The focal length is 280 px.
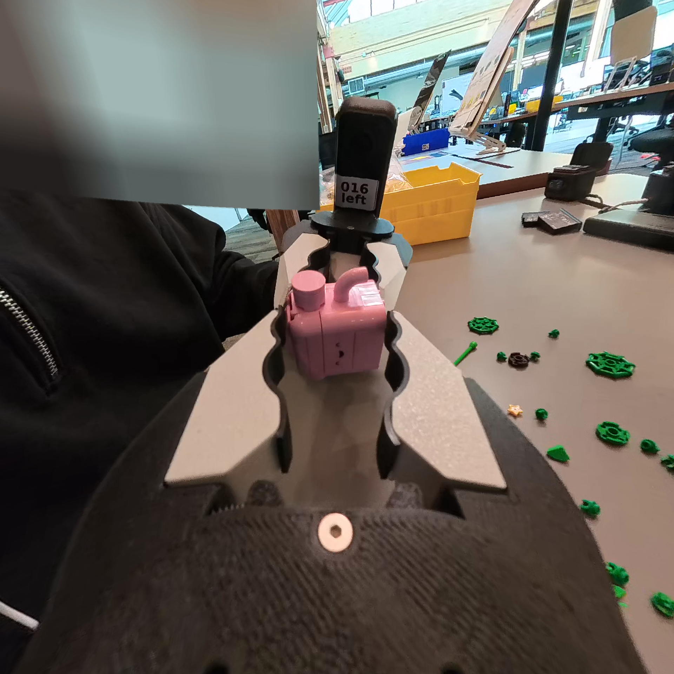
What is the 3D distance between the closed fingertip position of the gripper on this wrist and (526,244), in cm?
44.3

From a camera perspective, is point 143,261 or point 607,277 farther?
point 607,277

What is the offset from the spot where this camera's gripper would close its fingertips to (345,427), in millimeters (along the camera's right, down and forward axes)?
(7, 90, 83)

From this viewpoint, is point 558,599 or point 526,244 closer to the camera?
point 558,599

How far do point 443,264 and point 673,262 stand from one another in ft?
0.848

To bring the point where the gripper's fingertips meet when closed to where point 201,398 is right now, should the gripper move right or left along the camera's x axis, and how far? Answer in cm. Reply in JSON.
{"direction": "left", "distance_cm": 3.9}

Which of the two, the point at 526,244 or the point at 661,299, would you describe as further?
the point at 526,244

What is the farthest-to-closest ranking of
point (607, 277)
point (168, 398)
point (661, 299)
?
point (607, 277) → point (661, 299) → point (168, 398)

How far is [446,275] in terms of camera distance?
1.367 ft

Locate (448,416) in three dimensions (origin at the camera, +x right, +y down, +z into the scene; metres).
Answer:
(0.030, 0.022, 0.077)

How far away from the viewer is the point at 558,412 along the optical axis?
0.210 meters

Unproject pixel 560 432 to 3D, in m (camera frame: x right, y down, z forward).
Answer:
(0.155, 0.066, 0.197)

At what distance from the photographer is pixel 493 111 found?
3.822 metres

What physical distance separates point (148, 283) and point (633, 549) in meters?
0.382

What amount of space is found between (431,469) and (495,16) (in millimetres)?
7249

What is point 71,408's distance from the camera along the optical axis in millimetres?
188

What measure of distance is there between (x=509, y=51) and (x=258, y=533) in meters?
1.352

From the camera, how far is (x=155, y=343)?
0.837 feet

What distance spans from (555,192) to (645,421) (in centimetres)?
59.0

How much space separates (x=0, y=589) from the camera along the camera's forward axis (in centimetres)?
14.0

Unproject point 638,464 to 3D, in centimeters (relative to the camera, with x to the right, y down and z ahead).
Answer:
(18.3, 7.8, 17.1)

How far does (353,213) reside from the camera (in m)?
0.263

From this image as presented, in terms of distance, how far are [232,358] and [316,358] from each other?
0.053 meters

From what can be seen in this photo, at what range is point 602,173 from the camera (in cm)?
68.0

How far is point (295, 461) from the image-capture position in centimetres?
21.9

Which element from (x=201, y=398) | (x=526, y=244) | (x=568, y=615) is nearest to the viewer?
(x=568, y=615)

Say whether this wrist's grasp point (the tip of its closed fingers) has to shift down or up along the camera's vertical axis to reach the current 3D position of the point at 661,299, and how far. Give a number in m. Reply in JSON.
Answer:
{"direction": "up", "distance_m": 0.023}
